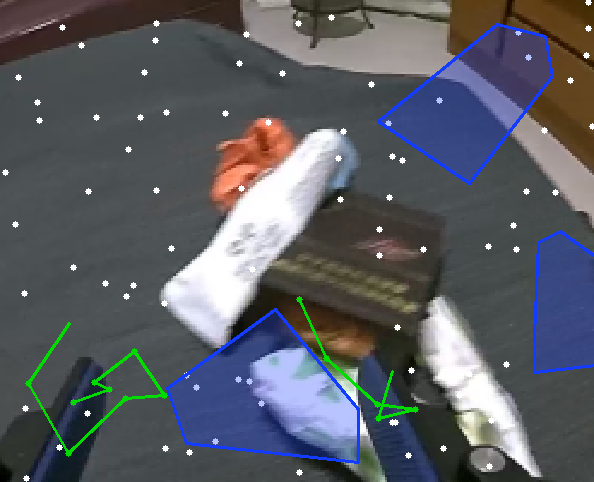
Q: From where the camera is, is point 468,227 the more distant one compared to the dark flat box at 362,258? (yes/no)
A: yes
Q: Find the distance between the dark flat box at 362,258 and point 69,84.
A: about 303 mm
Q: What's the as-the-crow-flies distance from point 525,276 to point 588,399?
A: about 64 mm
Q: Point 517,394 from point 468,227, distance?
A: about 88 mm
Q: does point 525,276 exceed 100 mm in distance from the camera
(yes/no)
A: yes
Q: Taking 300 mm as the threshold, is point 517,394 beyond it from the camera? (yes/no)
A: no
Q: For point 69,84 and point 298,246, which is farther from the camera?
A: point 69,84
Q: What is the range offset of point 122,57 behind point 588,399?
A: about 231 mm
